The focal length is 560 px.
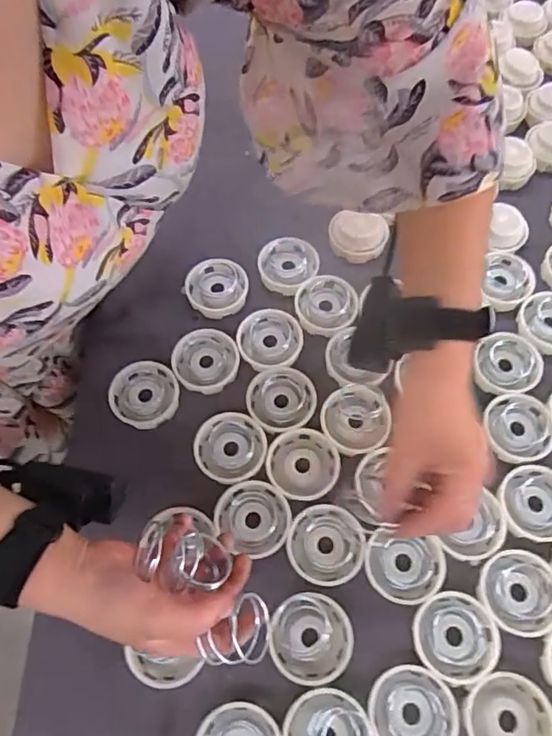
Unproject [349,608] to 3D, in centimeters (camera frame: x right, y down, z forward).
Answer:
(5.7, 18.9, 43.6)

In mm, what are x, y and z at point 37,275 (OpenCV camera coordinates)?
(-129, -50, 301)

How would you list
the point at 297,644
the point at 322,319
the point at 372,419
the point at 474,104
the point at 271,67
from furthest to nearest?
1. the point at 322,319
2. the point at 372,419
3. the point at 297,644
4. the point at 271,67
5. the point at 474,104

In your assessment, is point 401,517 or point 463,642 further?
point 463,642

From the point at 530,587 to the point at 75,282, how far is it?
0.41m

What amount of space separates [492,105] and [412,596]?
0.36 meters

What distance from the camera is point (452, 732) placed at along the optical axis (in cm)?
39.3

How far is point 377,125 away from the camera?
34.9cm

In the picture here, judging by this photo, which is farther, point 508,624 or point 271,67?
point 508,624

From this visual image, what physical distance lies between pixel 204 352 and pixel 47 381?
0.15m

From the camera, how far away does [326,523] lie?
460 mm

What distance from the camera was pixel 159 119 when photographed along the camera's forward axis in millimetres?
307

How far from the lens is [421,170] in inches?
13.77

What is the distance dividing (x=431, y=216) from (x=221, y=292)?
262 millimetres

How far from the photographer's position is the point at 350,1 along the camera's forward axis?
280 mm

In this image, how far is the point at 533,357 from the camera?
0.52 meters

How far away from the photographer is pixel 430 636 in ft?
1.39

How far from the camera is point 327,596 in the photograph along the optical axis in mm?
435

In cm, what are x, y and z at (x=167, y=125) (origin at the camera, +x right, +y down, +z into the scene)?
(-6.2, -13.7, 31.5)

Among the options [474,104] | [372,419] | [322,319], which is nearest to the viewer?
[474,104]

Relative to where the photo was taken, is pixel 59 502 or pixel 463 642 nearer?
pixel 59 502

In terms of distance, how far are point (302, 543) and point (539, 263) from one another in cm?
37.2

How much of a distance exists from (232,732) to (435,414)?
0.890ft
